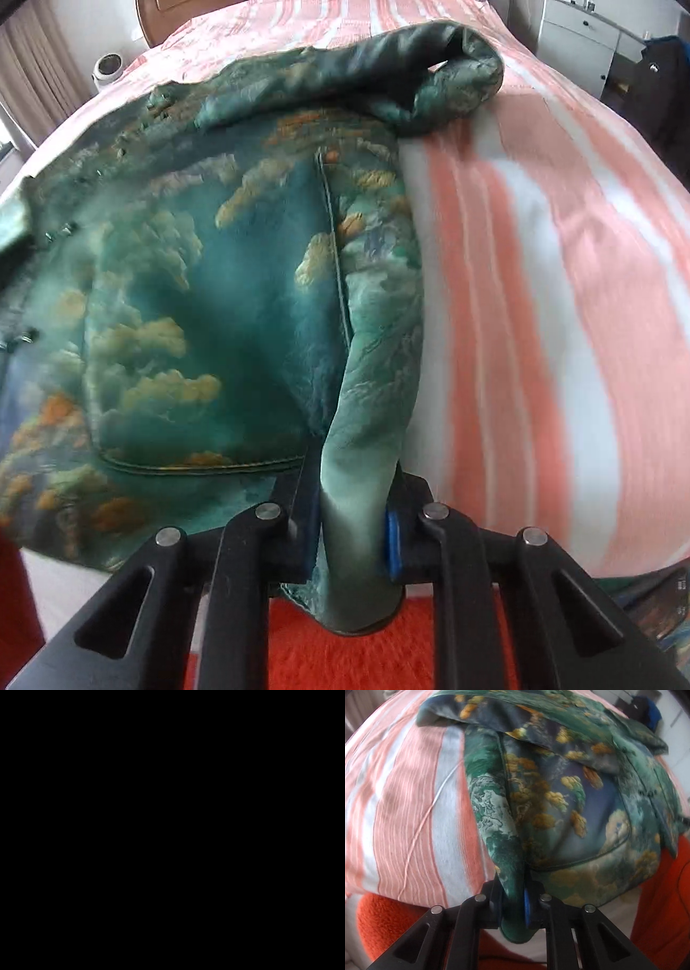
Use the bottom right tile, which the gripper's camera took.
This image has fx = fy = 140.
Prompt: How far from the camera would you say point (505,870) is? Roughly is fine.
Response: 0.08 meters

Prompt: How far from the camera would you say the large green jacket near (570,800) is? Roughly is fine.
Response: 0.12 meters

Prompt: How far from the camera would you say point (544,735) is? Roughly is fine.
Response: 0.12 meters

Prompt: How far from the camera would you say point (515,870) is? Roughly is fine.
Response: 0.08 meters

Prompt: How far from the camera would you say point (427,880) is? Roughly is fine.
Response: 0.11 meters

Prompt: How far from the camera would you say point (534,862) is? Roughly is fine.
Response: 0.11 meters

